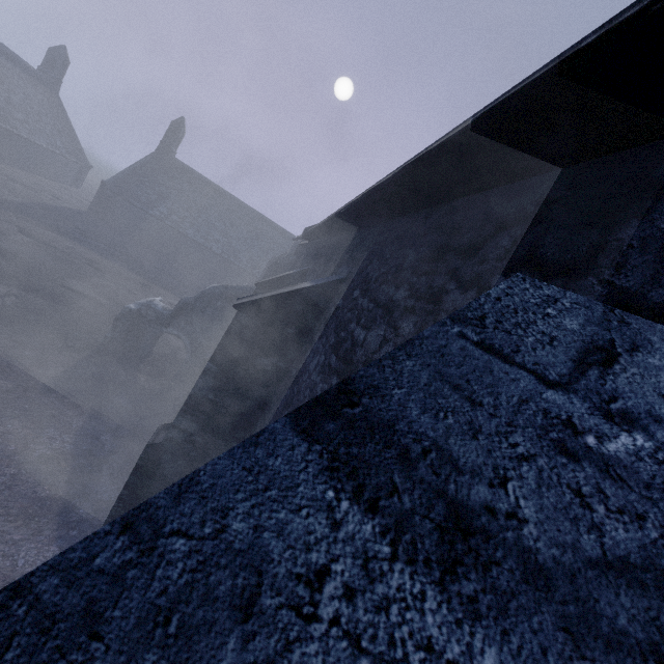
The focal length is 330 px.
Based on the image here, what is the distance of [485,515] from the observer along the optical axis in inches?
19.3

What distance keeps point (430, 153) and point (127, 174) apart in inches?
1544

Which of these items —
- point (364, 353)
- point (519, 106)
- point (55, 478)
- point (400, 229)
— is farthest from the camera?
point (55, 478)

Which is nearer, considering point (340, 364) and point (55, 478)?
point (340, 364)

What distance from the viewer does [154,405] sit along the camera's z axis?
32.7 feet

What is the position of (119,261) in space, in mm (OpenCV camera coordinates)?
(-13979, -4614, 21875)

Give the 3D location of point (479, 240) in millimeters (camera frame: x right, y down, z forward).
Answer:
(964, -598, 2164)

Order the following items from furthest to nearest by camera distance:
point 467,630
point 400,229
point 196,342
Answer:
point 196,342 → point 400,229 → point 467,630

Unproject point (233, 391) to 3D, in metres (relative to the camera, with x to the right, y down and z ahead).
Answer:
(-1.48, 0.90, 5.00)

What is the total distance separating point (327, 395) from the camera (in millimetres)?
680

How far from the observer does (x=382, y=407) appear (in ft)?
2.14

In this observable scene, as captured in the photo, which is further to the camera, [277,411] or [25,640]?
[277,411]

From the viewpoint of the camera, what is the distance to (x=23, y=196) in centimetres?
2312

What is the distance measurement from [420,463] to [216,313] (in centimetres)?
1251

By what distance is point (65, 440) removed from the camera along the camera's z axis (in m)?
7.11

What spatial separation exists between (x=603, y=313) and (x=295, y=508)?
92 centimetres

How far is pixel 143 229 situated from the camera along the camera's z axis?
32219 millimetres

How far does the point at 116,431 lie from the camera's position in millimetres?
8172

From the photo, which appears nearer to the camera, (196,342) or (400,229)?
(400,229)

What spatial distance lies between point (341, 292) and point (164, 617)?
4.34m

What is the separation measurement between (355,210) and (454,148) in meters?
2.78

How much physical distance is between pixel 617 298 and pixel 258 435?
1.31 m

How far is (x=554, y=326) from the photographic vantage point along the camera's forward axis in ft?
2.76
